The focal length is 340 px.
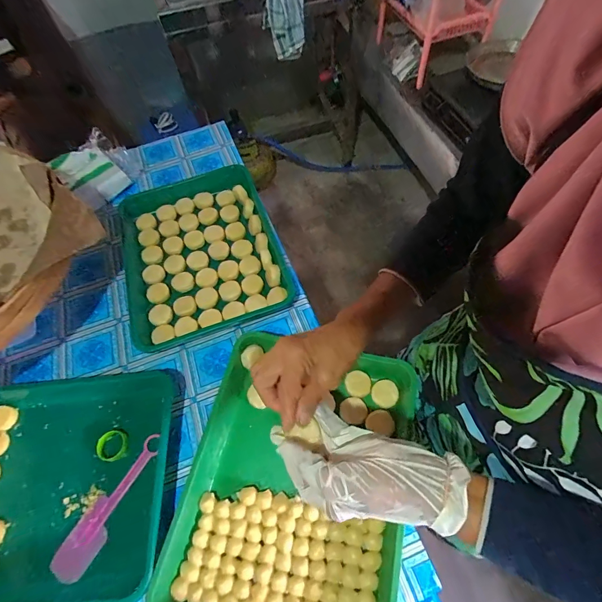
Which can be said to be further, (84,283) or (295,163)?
(295,163)

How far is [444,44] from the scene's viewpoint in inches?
47.31

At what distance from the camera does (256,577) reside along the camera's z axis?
1.372 ft

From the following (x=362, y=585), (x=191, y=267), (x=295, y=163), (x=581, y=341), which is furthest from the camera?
(x=295, y=163)

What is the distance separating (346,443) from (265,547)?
20.1 cm

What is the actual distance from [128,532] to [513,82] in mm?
623

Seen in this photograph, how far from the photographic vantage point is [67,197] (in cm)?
55.6

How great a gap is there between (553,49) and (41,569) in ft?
2.380

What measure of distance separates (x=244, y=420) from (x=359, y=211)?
1.365 meters

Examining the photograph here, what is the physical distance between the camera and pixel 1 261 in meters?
0.549

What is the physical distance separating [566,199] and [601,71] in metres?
0.063

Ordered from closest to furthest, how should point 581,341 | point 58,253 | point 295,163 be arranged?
point 581,341
point 58,253
point 295,163

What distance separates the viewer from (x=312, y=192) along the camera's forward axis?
1742mm

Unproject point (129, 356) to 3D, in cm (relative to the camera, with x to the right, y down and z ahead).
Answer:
(-29.1, 9.4, 58.3)

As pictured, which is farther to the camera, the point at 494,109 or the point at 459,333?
the point at 494,109

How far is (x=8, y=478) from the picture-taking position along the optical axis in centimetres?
50.3

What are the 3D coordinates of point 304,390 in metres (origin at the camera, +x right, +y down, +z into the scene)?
(0.003, 0.093, 0.353)

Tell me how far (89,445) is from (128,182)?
548 millimetres

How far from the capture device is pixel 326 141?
1851mm

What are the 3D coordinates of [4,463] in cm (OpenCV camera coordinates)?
(-44.2, 24.3, 51.3)

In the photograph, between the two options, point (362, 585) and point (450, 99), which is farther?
point (450, 99)

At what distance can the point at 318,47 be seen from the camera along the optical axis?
1.365m

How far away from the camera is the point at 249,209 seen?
0.680 m
